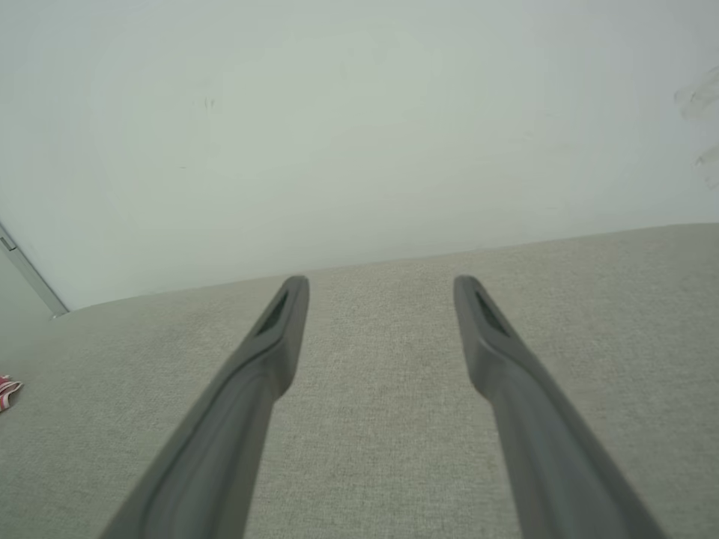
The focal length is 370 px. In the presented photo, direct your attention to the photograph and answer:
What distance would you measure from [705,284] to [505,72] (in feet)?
1.22

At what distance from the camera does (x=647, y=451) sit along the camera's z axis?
0.663 ft

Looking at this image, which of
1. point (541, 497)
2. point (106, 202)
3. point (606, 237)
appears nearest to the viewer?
point (541, 497)

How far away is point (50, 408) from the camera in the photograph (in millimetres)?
393

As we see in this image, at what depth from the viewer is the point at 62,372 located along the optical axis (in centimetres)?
45.5

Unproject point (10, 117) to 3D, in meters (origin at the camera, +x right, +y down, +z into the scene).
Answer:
(-0.685, -0.299, 0.705)

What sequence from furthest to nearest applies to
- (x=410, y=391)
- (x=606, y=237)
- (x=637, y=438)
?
(x=606, y=237)
(x=410, y=391)
(x=637, y=438)

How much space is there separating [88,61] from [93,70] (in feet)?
0.05

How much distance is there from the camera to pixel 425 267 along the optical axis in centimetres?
45.7

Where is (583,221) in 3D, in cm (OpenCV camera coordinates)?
(37.2, -8.1, 58.5)

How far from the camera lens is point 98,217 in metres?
0.79

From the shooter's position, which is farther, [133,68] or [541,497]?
[133,68]

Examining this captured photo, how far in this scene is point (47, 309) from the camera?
941 millimetres

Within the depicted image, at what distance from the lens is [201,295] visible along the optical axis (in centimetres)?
56.2

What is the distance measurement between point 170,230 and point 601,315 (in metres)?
0.77

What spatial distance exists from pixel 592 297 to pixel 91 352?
0.59 m

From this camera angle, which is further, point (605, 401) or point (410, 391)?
point (410, 391)

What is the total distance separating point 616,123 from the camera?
1.662ft

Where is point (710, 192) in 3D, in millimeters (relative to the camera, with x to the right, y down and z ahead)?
(545, -119, 522)

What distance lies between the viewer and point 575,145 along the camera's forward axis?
533 mm

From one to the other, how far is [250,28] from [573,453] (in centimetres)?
65.8

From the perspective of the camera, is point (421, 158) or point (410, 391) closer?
point (410, 391)

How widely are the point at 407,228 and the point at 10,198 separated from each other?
0.89 m
